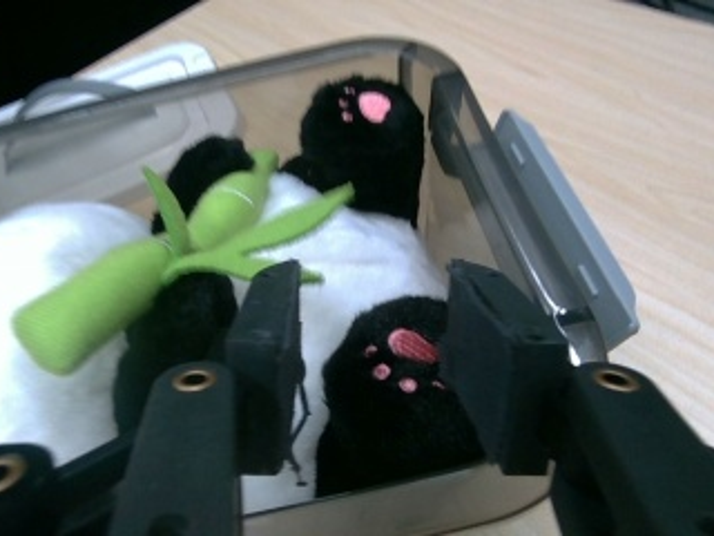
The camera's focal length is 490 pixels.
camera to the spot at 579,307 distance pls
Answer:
From where the picture was taken, the spot at 579,307 is about 9.4cm away.
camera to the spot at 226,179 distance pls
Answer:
From where the picture was taken, the spot at 226,179 is about 16.5cm away.
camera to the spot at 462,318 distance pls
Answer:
From where the picture was taken, the spot at 462,318 is about 8.6cm away.
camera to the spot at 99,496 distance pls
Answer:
From where the picture was taken, the spot at 99,496 is about 6.2cm away.
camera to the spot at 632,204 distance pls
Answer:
From where the picture was taken, the spot at 632,204 is about 28.3cm away.
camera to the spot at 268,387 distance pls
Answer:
From where the picture was taken, the spot at 268,387 is about 6.9cm away.
